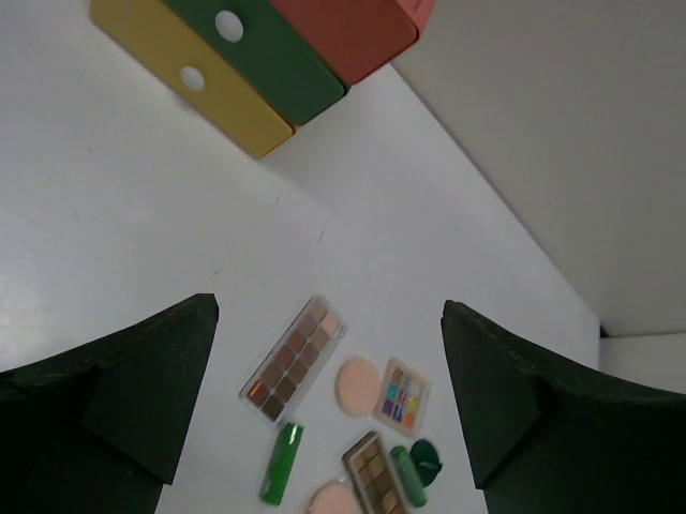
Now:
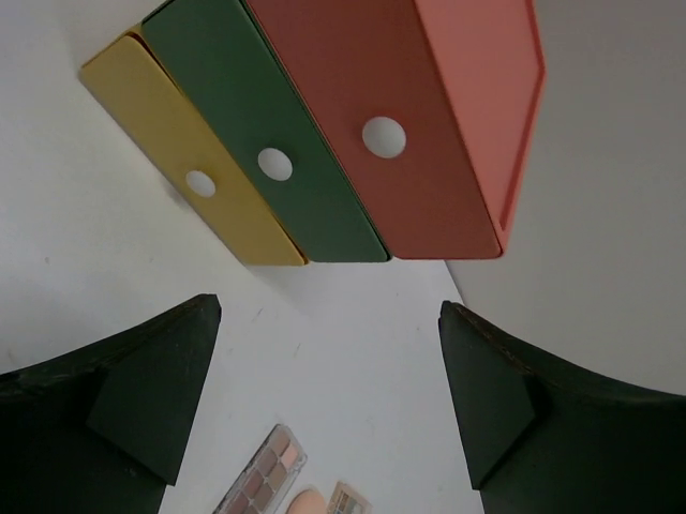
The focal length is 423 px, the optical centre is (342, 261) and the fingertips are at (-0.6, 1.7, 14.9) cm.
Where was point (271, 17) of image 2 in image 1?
out of view
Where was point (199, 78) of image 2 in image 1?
out of view
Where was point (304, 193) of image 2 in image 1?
[261, 46]
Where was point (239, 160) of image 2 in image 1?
[207, 37]
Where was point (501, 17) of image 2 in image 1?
out of view
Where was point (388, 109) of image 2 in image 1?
out of view
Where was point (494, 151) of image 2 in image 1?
out of view
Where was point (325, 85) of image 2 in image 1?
out of view
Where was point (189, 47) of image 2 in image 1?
out of view
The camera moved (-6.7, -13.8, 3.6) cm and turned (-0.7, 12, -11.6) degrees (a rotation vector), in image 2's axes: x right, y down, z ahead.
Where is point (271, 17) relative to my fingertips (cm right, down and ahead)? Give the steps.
In image 1: out of view, so can't triangulate
Depth by eye ~ 18.0 cm
Right of the camera = (x - centre x) * depth / focal length = (271 - 342) * 18.0 / 423 = -3.0 cm
Down from the camera = (y - centre y) * depth / focal length = (17 - 261) * 18.0 / 423 = -10.4 cm
Offset = (right, down, depth) - fingertips = (-3.0, -10.4, 18.0) - (-0.6, 1.7, 14.9) = (-2.4, -12.1, 3.1) cm
Between the fingers? no
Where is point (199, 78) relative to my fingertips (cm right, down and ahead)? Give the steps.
In image 1: out of view, so can't triangulate
Depth by eye ~ 22.1 cm
Right of the camera = (x - centre x) * depth / focal length = (199 - 342) * 22.1 / 423 = -7.5 cm
Down from the camera = (y - centre y) * depth / focal length = (78 - 261) * 22.1 / 423 = -9.6 cm
Offset = (right, down, depth) - fingertips = (-7.5, -9.6, 22.1) - (-0.6, 1.7, 14.9) = (-6.9, -11.3, 7.2) cm
Between the fingers? no
